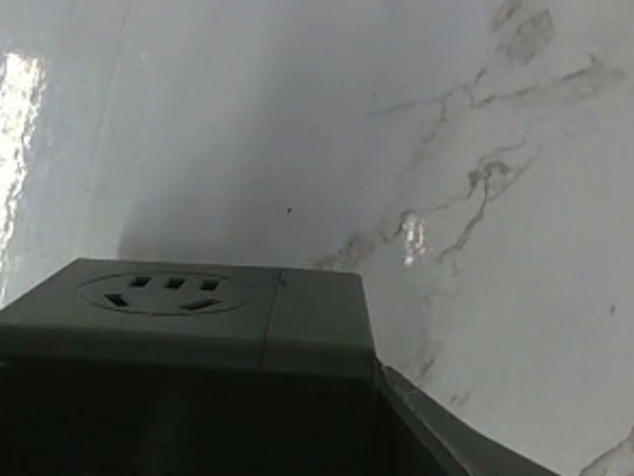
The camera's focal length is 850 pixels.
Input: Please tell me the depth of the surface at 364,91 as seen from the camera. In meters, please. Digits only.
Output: 0.184
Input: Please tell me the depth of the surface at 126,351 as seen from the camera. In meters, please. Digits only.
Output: 0.117
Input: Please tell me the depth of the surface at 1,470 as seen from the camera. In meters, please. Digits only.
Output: 0.118
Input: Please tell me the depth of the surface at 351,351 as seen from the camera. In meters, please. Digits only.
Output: 0.121
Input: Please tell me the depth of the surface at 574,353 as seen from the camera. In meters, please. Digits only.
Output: 0.196
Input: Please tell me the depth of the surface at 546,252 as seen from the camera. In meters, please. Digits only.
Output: 0.192
